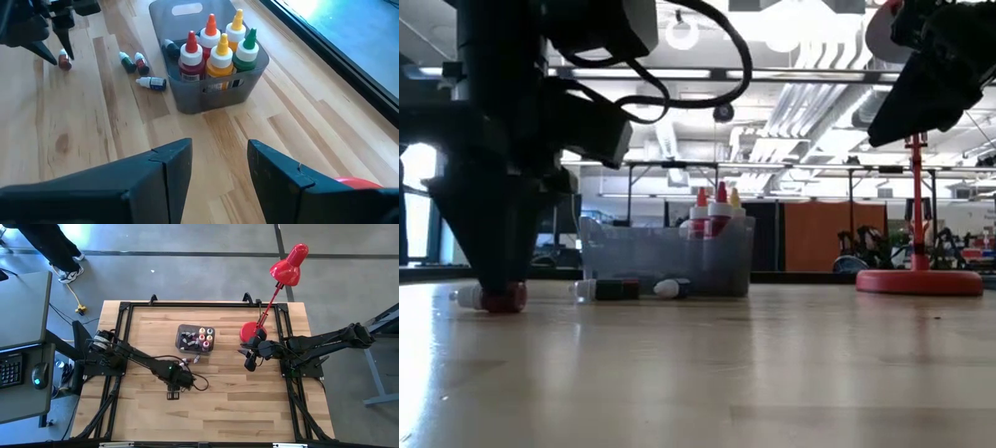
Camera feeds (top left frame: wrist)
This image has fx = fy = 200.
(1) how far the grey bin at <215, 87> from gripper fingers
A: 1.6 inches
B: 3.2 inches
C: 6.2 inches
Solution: C
